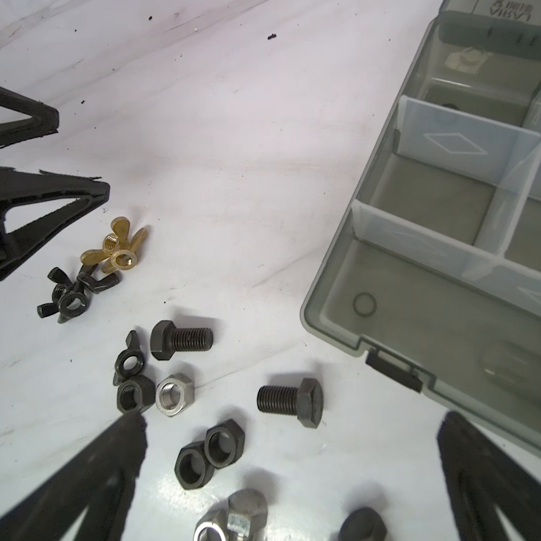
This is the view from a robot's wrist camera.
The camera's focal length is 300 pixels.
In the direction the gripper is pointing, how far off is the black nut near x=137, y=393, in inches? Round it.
4 in more.
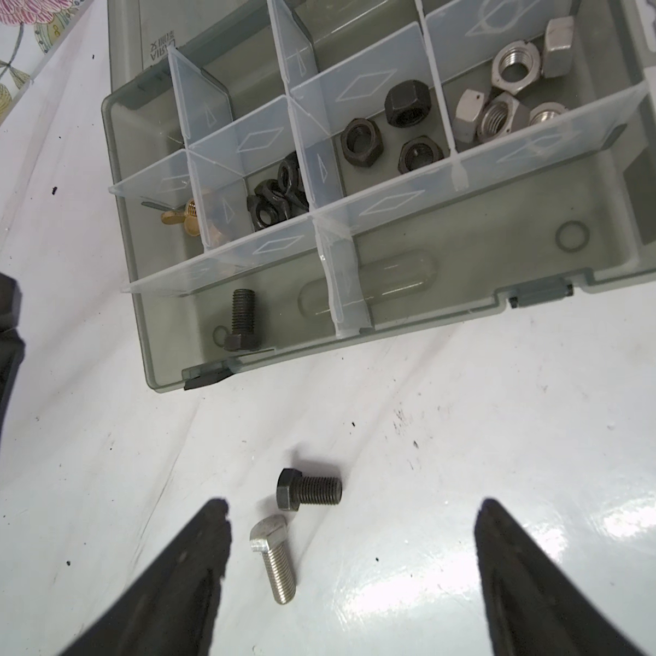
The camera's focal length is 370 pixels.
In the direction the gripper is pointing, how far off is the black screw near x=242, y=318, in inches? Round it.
6 in more.
